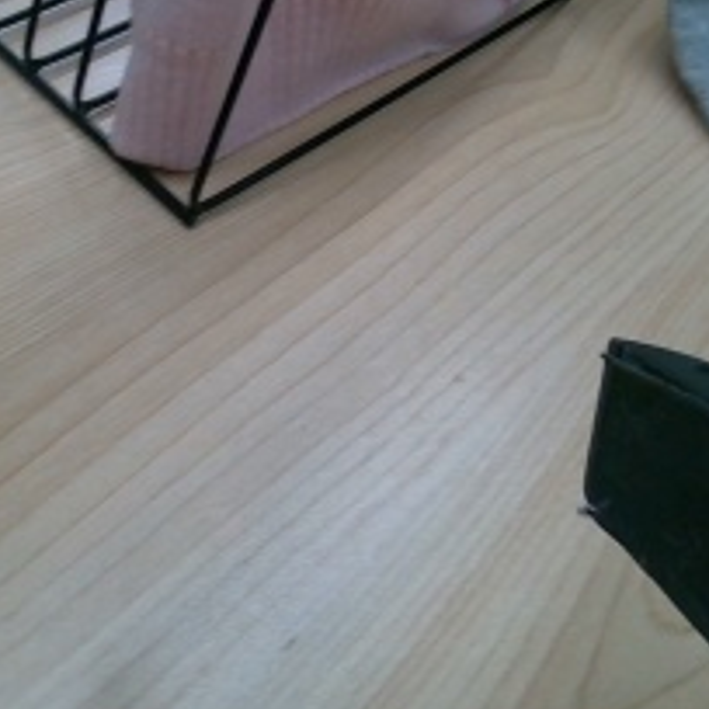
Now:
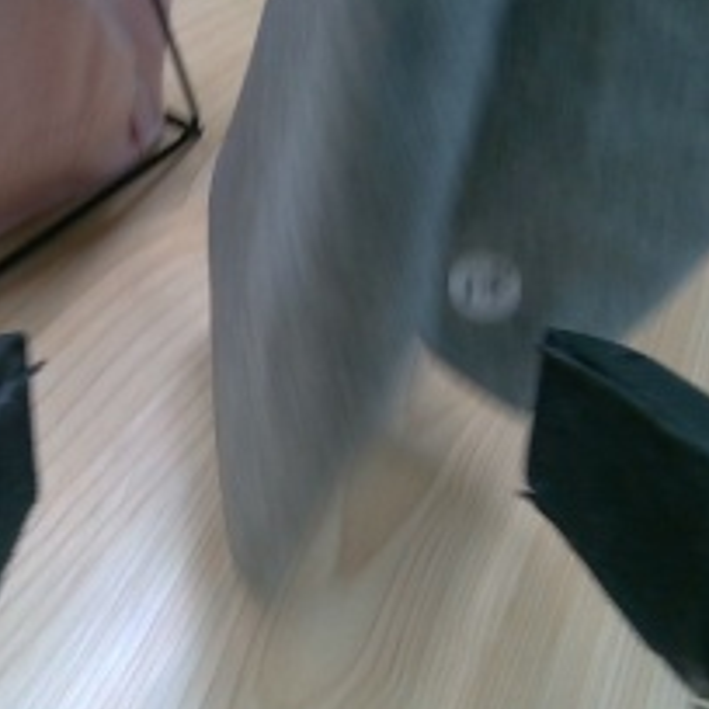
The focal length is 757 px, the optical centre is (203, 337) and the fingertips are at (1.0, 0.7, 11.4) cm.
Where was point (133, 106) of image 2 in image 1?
out of view
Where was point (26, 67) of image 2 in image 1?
out of view
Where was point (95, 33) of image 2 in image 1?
out of view
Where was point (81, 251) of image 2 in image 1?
[439, 111]
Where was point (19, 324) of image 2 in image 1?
[376, 179]
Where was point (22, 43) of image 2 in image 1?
out of view
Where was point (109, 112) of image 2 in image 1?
out of view
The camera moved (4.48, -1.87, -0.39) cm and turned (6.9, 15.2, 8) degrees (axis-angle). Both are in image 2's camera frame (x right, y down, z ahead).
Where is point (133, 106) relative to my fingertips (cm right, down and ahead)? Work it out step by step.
In image 1: out of view, so can't triangulate
Depth by eye: about 29.0 cm
Right of the camera = (x - centre x) * depth / focal length = (133 - 203) * 29.0 / 757 = -2.7 cm
Down from the camera = (y - centre y) * depth / focal length = (106 - 337) * 29.0 / 757 = -8.8 cm
From the fingertips = (right, down, depth) - fingertips = (-2.7, -8.8, 29.0) - (1.0, 0.7, 11.4) = (-3.7, -9.5, 17.6) cm
Would the fingertips close on that exact spot? no
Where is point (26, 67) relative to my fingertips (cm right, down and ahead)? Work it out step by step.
In image 1: out of view, so can't triangulate
Depth by eye: about 22.3 cm
Right of the camera = (x - centre x) * depth / focal length = (26 - 203) * 22.3 / 757 = -5.2 cm
Down from the camera = (y - centre y) * depth / focal length = (67 - 337) * 22.3 / 757 = -8.0 cm
From the fingertips = (right, down, depth) - fingertips = (-5.2, -8.0, 22.3) - (1.0, 0.7, 11.4) = (-6.2, -8.7, 10.9) cm
Would the fingertips close on that exact spot? no
